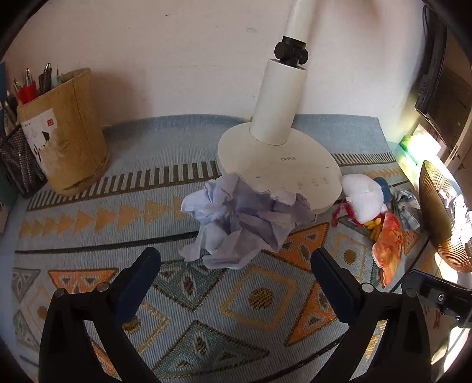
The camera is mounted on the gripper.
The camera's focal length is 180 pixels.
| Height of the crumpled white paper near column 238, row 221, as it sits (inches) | 2.5 |
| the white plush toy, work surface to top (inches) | 1.5 |
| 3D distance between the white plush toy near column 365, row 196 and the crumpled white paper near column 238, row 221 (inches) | 5.7 |
